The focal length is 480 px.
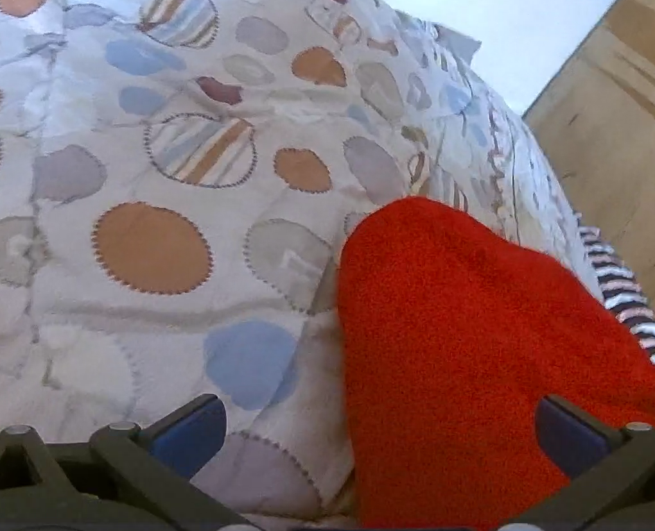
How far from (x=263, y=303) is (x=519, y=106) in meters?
1.436

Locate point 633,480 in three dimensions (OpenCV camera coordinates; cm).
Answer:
(5.3, 3.8, 6.5)

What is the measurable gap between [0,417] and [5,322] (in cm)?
4.2

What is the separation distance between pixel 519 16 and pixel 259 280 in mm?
1354

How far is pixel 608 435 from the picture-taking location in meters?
0.089

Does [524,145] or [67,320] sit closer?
[67,320]

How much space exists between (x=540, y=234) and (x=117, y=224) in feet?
1.401

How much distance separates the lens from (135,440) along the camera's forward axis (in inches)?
3.72

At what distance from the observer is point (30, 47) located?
0.918 ft

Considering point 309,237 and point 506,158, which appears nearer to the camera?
point 309,237

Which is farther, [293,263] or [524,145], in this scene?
[524,145]

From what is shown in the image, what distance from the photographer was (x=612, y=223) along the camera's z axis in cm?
96.7

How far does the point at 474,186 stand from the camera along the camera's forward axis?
0.497m

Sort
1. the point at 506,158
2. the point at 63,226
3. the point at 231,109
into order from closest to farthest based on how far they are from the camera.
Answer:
the point at 63,226, the point at 231,109, the point at 506,158

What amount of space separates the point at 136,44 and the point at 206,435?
0.343 metres

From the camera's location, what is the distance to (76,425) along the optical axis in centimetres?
15.6

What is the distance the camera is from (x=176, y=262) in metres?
0.232

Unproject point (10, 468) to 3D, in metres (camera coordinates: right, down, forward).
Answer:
(-0.066, 0.040, 0.076)

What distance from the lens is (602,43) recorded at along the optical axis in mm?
1157

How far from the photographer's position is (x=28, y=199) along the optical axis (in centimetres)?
21.0

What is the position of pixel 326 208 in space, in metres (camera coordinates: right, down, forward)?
(-0.001, -0.039, 0.328)

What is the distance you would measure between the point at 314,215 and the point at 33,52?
9.77 inches

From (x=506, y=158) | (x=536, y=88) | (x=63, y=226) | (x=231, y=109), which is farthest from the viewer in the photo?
(x=536, y=88)
